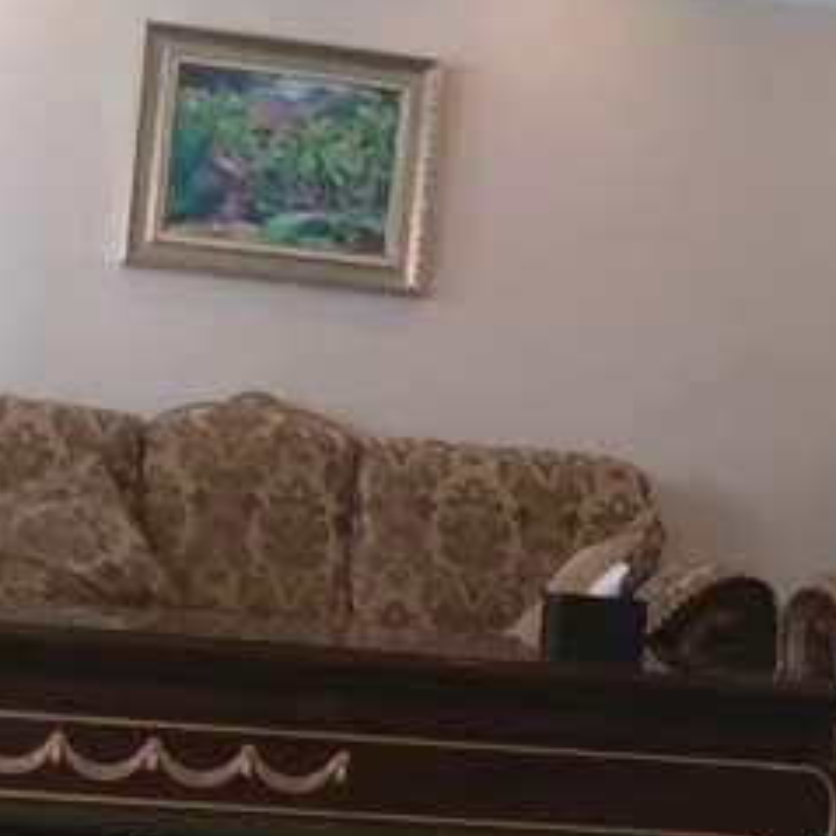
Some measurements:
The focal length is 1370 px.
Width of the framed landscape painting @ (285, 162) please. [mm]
763 mm
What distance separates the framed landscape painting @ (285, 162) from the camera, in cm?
About 357.1 cm.
